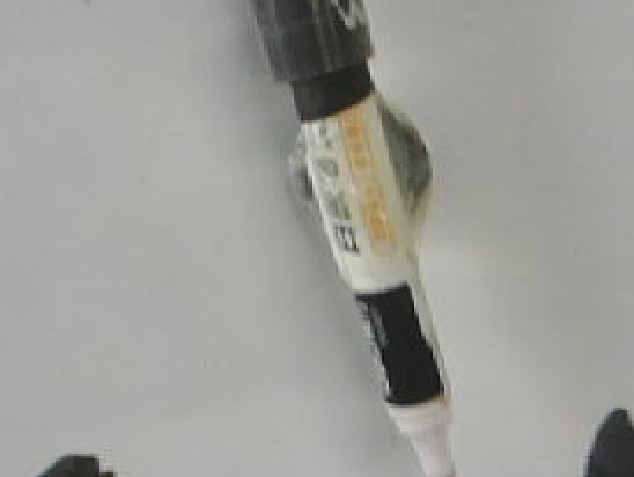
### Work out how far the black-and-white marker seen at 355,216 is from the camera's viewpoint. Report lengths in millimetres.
As far as I can tell, the black-and-white marker seen at 355,216 is 231mm from the camera.

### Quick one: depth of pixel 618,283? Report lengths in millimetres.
Relative to the camera, pixel 618,283 sits at a depth of 261mm.

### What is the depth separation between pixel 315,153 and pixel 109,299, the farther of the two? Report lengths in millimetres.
With pixel 315,153 set to zero depth, pixel 109,299 sits at 35mm.

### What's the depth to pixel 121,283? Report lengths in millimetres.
The depth of pixel 121,283 is 262mm.

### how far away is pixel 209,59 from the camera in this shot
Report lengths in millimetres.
Pixel 209,59 sits 244mm from the camera.

